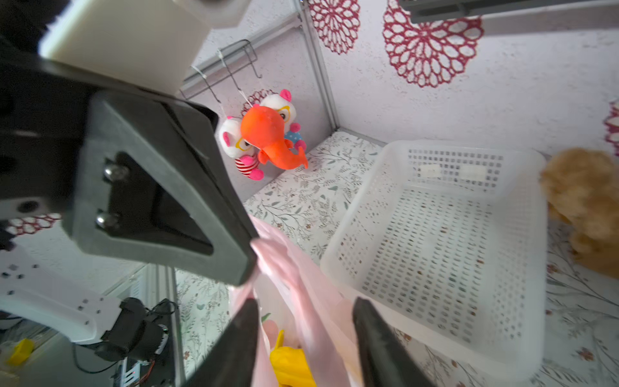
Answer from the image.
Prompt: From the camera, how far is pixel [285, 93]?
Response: From the viewpoint of this photo, pixel [285, 93] is 661 millimetres away.

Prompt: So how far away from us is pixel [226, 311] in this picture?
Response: By my estimate, pixel [226, 311] is 490 millimetres from the camera.

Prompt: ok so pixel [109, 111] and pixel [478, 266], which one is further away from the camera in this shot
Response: Between pixel [478, 266] and pixel [109, 111], the one that lies farther from the camera is pixel [478, 266].

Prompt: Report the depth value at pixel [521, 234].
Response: From the lens, pixel [521, 234] is about 313 millimetres away.

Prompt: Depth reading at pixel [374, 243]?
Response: The z-distance from the camera to pixel [374, 243] is 460 millimetres.

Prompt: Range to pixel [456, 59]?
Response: In camera coordinates, pixel [456, 59] has a depth of 418 millimetres.

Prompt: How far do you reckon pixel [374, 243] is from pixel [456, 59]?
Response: As the crow flies, pixel [374, 243] to pixel [456, 59] is 374 millimetres.

